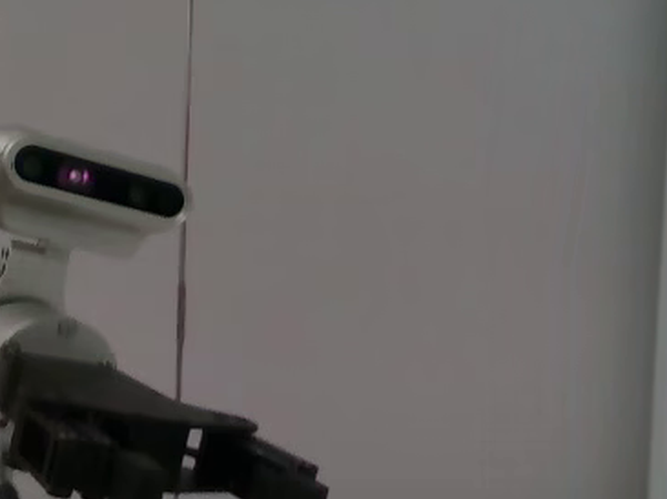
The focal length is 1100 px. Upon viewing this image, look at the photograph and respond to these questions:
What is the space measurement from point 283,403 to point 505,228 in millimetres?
247

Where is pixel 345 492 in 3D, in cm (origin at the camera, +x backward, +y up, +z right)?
(-96.2, -21.1, 1.0)

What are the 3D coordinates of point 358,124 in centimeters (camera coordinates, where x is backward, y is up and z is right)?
(-92.9, 10.5, 2.1)

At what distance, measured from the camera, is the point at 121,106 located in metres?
0.873

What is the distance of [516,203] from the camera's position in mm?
976

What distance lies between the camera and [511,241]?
97.9 centimetres

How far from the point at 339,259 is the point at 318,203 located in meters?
0.052

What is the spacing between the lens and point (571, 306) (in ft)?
3.285

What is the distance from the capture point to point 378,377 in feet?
3.140

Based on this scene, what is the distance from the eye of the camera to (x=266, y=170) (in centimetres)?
91.0

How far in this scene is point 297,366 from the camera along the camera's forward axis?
3.066 ft

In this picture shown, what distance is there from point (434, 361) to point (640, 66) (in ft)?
1.039

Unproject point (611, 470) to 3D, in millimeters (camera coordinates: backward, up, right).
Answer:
(-1034, -202, 252)

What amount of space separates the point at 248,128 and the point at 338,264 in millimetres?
139

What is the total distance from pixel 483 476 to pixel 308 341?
0.681 ft

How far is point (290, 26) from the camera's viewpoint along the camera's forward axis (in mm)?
905

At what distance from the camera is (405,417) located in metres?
0.969

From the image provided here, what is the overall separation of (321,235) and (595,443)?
0.323 m
